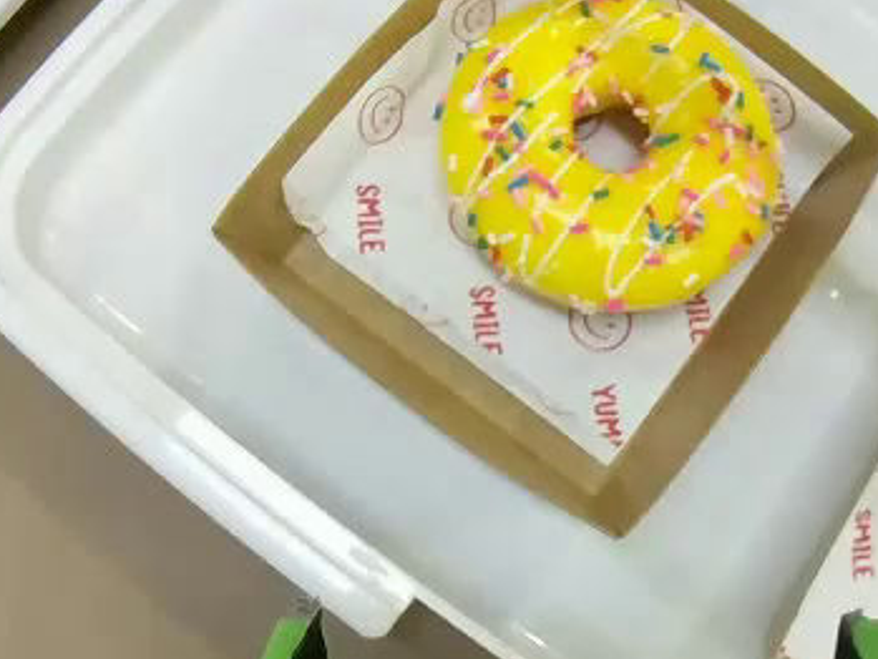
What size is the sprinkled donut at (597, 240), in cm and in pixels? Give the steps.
Real size: about 8.9 cm
Edges: (505, 19), (709, 281)
Apparent size = sqrt((709 - 505)^2 + (281 - 19)^2) = 332 px
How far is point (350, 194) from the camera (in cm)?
25.1
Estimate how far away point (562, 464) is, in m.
0.24
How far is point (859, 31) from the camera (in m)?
0.28
